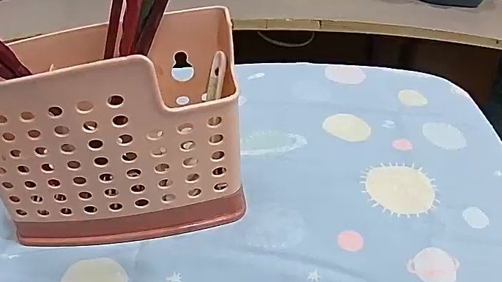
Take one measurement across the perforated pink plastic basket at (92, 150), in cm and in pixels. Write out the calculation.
Real span ≈ 15.8 cm
Edges: (83, 28), (119, 241)
Span in pixels = √((119 - 83)² + (241 - 28)²) = 216 px
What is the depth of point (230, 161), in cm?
29.7
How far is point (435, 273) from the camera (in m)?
0.273
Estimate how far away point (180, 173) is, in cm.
29.6
